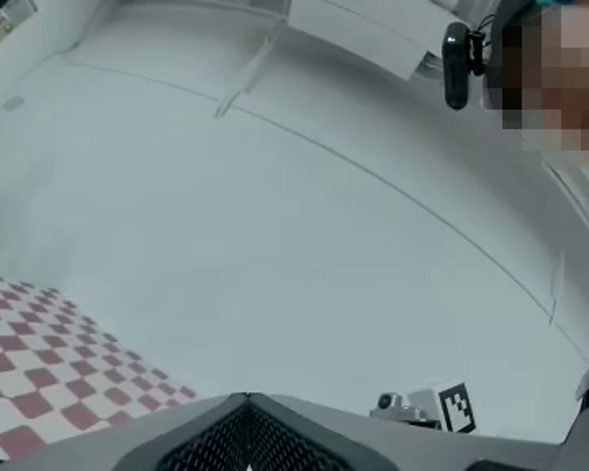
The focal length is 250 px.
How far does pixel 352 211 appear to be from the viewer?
1239mm

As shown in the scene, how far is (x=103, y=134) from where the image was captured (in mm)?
1153

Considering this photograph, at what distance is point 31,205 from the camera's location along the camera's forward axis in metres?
0.938

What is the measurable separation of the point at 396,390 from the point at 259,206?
3.539 ft

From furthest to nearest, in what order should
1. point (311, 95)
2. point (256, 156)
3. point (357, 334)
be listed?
point (311, 95) > point (256, 156) > point (357, 334)

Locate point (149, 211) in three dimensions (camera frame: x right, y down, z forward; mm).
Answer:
(-685, -130, 1056)

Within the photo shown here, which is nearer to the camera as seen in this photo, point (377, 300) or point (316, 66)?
point (377, 300)

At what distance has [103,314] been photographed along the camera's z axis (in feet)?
2.829

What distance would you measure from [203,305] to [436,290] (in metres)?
1.136

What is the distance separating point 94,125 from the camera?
1166 mm

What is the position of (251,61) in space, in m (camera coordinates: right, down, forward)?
(-0.231, -1.112, 1.412)

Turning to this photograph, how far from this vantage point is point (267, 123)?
1333 mm

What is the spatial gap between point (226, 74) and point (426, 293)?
1.709 metres

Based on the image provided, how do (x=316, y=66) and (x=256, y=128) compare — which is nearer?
(x=256, y=128)

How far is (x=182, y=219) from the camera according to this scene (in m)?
1.072

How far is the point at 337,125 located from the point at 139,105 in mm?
1186

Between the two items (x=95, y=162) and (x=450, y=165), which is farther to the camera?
(x=450, y=165)

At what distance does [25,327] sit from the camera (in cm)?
42.3

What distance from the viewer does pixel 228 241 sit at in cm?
107.9

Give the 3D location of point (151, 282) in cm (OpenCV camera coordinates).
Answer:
(-62.8, 19.8, 95.5)

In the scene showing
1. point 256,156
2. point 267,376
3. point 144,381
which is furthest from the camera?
point 256,156

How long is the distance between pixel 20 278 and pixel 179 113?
1291mm

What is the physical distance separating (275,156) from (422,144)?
3.087 ft
